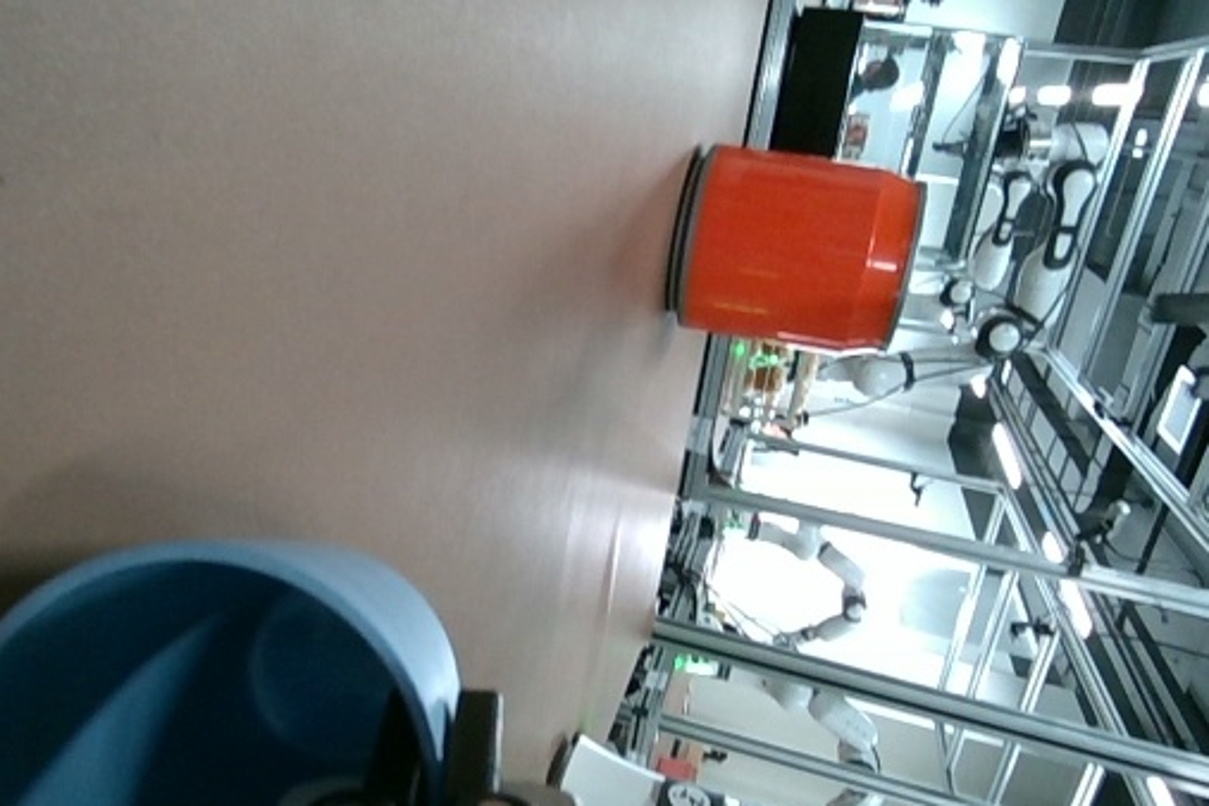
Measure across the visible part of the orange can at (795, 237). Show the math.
Actual size ~ 16.7 cm
Endpoints: (779, 340), (809, 157)
Apparent size = sqrt((809 - 779)**2 + (340 - 157)**2) = 185 px
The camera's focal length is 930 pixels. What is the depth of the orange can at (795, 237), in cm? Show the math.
Depth = focal length * actual size / apparent size = 930 * 16.7 / 185 = 84.0 cm
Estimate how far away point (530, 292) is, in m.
0.441
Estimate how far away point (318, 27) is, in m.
0.220
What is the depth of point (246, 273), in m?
0.213
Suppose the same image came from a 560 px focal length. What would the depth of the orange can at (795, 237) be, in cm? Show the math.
Depth = focal length * actual size / apparent size = 560 * 16.7 / 185 = 50.6 cm
